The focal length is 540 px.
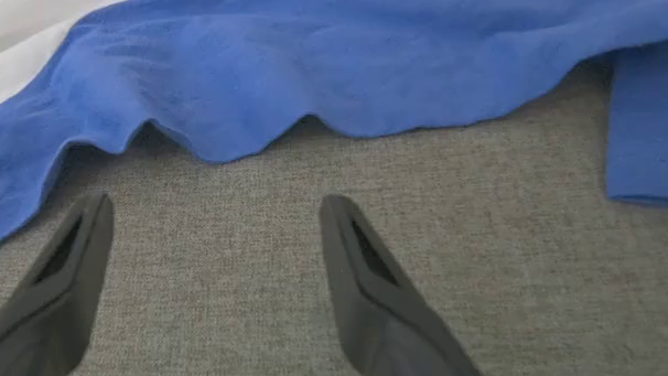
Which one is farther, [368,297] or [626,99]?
[626,99]

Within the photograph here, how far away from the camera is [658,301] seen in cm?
16.8

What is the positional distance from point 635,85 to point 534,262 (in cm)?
7.4

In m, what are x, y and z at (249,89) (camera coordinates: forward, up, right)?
(0.203, 0.037, -0.032)

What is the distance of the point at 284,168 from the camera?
194 millimetres

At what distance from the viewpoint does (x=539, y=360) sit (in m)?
0.16

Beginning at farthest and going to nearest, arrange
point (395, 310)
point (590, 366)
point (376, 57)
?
point (376, 57)
point (590, 366)
point (395, 310)

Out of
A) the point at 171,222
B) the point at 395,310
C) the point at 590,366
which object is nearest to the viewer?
the point at 395,310

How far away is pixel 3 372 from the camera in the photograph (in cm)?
6.5

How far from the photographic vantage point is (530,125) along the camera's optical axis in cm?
20.0

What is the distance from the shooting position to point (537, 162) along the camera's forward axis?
192 millimetres

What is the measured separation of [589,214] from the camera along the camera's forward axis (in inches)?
7.14

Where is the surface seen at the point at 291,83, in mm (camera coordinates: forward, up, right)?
(198, 38, -15)

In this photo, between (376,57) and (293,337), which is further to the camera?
(376,57)

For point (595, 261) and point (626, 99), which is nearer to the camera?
point (595, 261)

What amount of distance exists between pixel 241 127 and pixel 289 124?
20mm

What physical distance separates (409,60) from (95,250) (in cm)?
15.1

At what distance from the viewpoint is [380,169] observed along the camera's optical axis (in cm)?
19.2

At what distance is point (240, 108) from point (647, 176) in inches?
5.11

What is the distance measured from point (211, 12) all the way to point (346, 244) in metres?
0.18

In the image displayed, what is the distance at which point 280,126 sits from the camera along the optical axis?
0.19 metres

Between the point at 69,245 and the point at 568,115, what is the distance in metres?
0.17

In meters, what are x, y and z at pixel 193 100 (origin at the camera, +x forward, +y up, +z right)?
(0.209, 0.034, -0.055)
